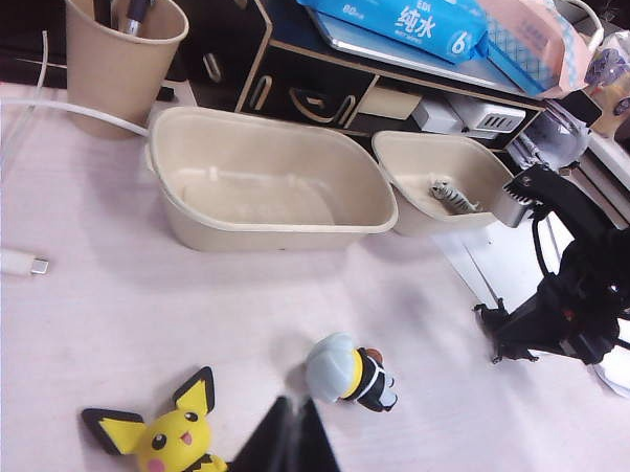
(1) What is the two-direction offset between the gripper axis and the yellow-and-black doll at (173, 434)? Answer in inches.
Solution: Left by 2.7 inches; down by 4.3 inches.
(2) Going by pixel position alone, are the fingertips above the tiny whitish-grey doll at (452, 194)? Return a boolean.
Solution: False.
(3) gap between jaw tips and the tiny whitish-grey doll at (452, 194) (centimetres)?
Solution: 43.4 centimetres.
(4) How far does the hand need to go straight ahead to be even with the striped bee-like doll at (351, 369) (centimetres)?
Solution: 13.4 centimetres.
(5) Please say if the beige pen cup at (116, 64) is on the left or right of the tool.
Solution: Left.
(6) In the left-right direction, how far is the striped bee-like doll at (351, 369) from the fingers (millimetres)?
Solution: Right by 12 millimetres.
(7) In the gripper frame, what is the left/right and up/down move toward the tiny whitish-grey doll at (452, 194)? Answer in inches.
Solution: Right by 4.8 inches; down by 5.5 inches.
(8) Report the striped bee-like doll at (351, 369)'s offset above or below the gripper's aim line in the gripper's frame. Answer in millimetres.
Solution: Down by 129 millimetres.
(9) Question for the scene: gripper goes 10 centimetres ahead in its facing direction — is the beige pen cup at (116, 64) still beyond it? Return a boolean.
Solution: True
